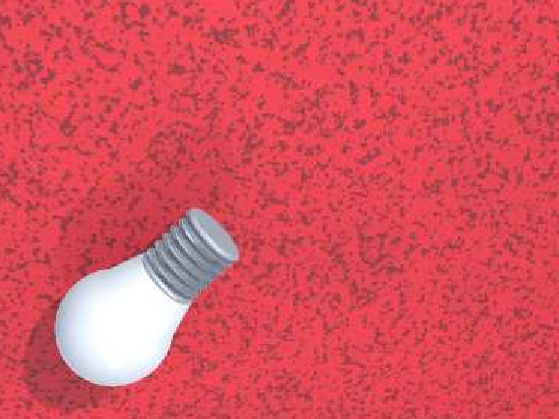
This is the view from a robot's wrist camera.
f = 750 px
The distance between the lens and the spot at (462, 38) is 7 in.
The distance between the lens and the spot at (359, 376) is 9 in.
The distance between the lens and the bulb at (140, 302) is 7 in.
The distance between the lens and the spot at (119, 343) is 7 in.
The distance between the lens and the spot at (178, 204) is 7 in.
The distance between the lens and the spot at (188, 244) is 7 in.
